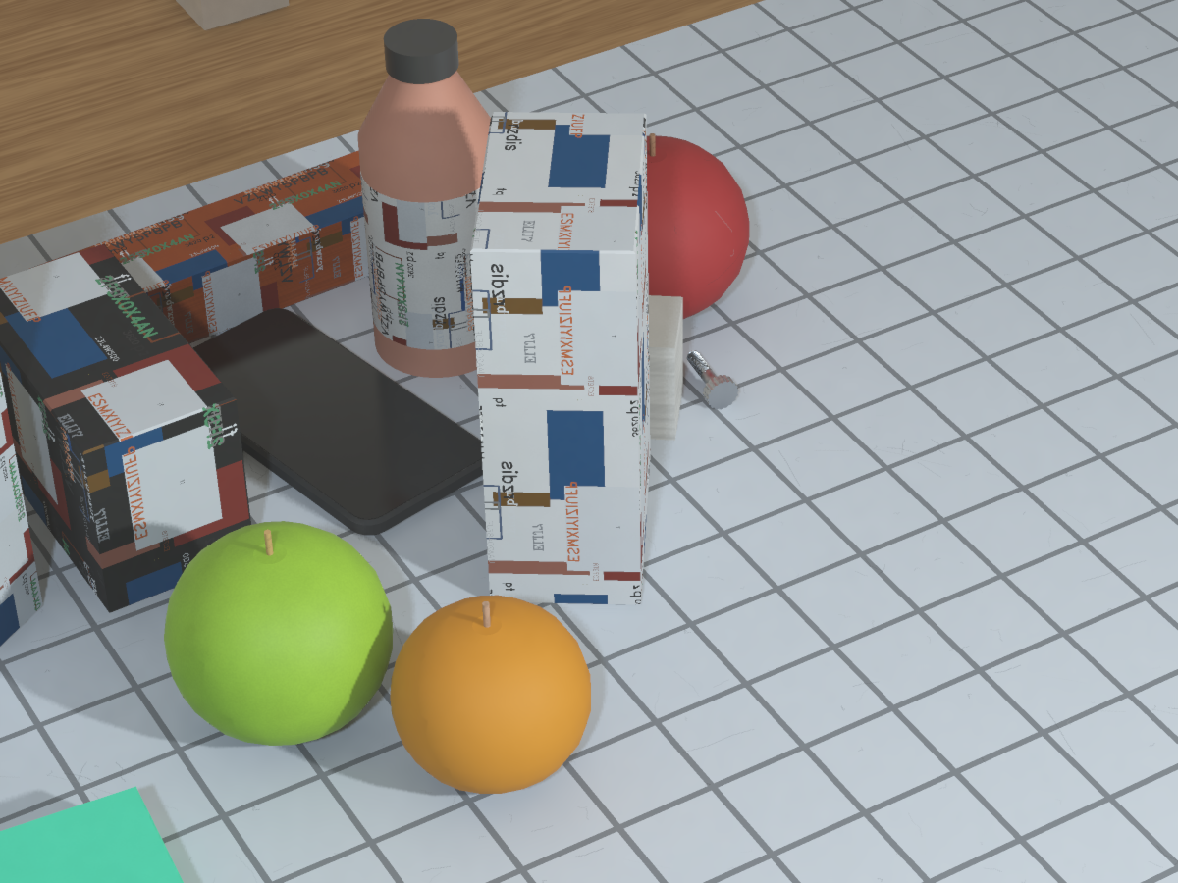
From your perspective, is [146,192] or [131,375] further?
[146,192]

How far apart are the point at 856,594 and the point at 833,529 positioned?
4.0cm

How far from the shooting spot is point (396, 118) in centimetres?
120.6

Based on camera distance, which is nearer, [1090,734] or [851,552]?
[1090,734]

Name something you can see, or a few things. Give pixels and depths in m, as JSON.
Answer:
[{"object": "box", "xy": [117, 426], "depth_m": 1.119}, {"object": "bottle", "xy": [422, 202], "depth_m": 1.216}]

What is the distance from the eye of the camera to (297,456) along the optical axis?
1218 mm

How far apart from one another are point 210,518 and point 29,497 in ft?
0.31

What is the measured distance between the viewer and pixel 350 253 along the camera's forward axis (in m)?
1.32

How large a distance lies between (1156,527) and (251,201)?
424mm

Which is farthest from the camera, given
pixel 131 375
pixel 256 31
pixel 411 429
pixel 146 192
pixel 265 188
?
pixel 256 31

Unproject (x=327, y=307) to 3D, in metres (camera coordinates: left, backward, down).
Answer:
(0.116, -1.315, -0.059)

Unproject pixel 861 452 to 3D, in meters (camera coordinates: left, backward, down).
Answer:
(-0.113, -1.225, 0.005)

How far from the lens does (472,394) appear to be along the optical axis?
126.2 centimetres

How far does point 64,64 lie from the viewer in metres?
2.96

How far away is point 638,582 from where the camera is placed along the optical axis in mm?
1146

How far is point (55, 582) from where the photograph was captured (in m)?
1.17

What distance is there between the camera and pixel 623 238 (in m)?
1.06

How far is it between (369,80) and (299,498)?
175.9 centimetres
